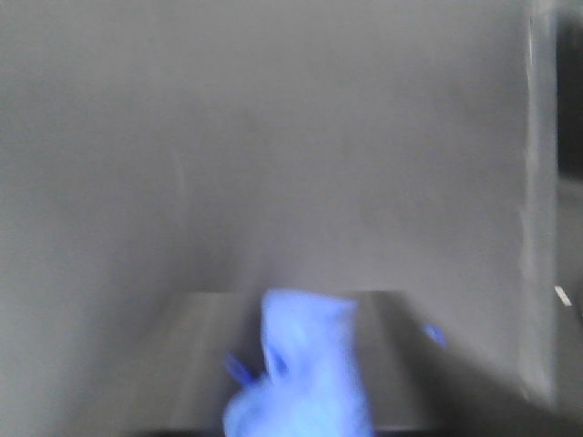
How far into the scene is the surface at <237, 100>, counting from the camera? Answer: Relative to the camera, the surface at <237, 100> sits at a depth of 383 mm.
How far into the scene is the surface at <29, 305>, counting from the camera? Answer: Relative to the camera, the surface at <29, 305> sits at a depth of 309 mm.
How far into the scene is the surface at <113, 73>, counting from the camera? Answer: Relative to the camera, the surface at <113, 73> sits at a depth of 386 mm.
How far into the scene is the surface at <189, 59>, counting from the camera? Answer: Relative to the camera, the surface at <189, 59> sits at a depth of 397 mm.
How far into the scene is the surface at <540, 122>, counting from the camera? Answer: Relative to the camera, the surface at <540, 122> sits at a depth of 396 mm.
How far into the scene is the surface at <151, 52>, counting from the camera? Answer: Relative to the camera, the surface at <151, 52> sits at a depth of 397 mm.
